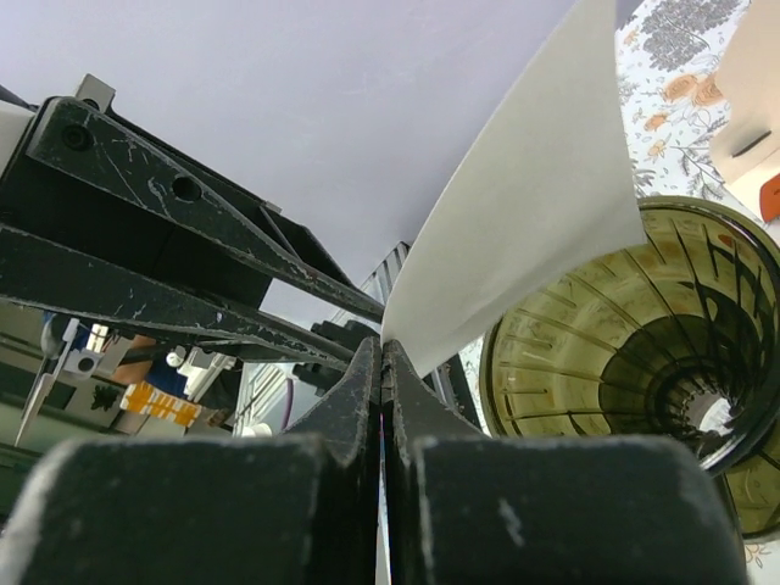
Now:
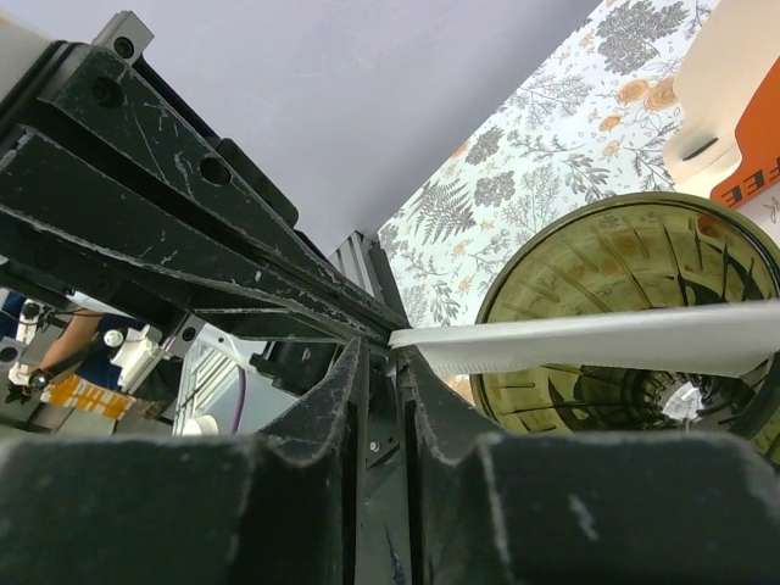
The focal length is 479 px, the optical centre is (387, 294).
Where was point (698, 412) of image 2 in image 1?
[725, 424]
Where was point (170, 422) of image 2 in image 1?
[230, 429]
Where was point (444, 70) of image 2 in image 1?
[484, 78]
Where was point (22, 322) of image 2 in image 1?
[93, 332]
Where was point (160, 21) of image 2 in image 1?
[212, 53]
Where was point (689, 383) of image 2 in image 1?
[718, 393]
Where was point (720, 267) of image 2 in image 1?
[733, 276]
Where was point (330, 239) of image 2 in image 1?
[377, 250]
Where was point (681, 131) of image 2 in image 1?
[729, 126]
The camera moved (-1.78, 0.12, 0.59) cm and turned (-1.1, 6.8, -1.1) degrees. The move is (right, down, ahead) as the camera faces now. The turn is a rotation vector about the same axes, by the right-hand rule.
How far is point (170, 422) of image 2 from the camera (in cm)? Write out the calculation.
Same point in image 1: (230, 429)
Lens distortion: small
Without the rotation = (230, 429) rotated by (1.1, -6.8, 1.1) degrees = (163, 422)
Disparity in x = 163 - 170 = -7 px, too small to triangulate
Depth by eye ≈ 176.0 cm
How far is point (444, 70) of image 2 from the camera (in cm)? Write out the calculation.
Same point in image 1: (484, 78)
Lens distortion: small
Without the rotation = (484, 78) rotated by (1.1, -6.8, 1.1) degrees = (431, 72)
Disparity in x = 431 - 444 = -13 px
Pixels from centre = 431 - 387 = 44 px
Depth = (focal length × move right - pixels from centre × move ahead) / disparity = (479 × (-1.78) - 44 × 0.59) / (-13) = (-852.62 - 25.96) / (-13) = -878.58 / (-13) = 67.6 cm
